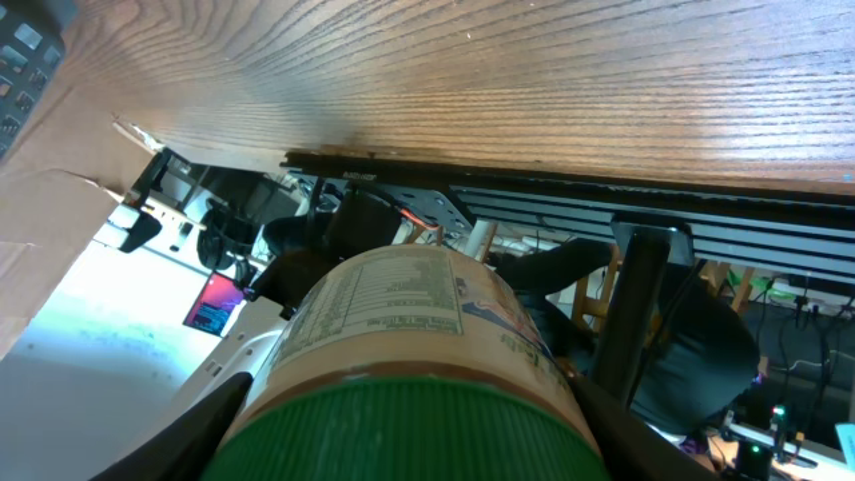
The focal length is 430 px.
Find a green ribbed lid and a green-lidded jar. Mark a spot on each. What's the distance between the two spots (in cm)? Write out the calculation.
Green ribbed lid: pixel (393, 428), depth ≈ 6.0 cm
Green-lidded jar: pixel (410, 389), depth ≈ 6.4 cm
Offset in the image plane ≈ 0.4 cm
Depth offset = 6.4 − 6.0 = 0.4 cm
Total distance = √(offset in the image plane² + depth offset²) = √(0.4² + 0.4²) = 0.6 cm
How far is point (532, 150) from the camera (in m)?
0.28
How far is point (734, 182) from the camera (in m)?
0.23
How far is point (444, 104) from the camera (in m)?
0.28
